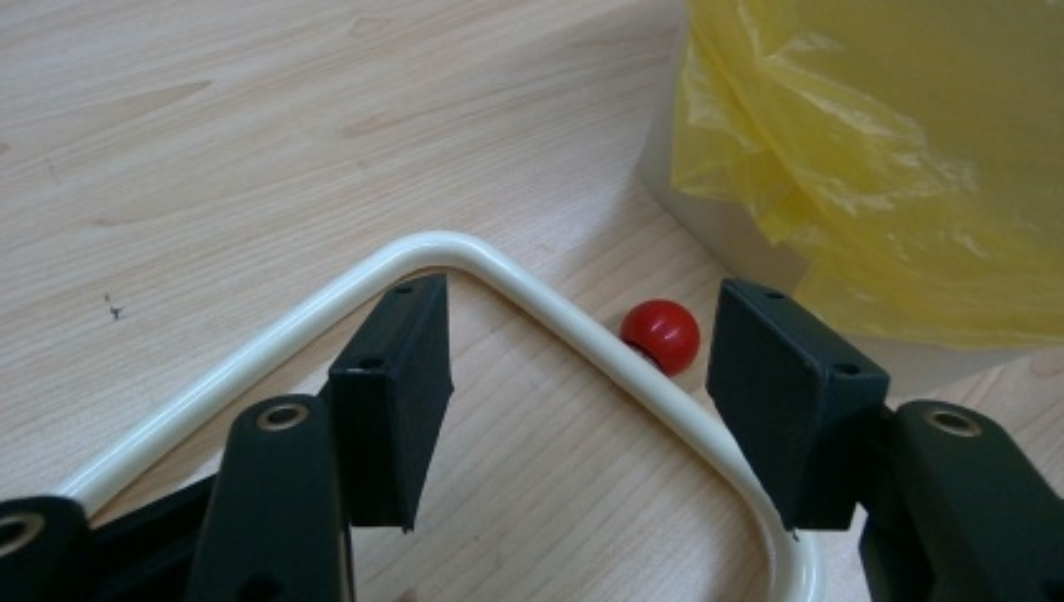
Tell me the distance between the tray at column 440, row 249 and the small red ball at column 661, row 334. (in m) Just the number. 0.075
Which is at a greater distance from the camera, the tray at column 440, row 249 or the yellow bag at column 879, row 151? tray
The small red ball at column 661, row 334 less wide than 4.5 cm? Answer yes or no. yes
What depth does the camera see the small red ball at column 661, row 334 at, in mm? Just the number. 164
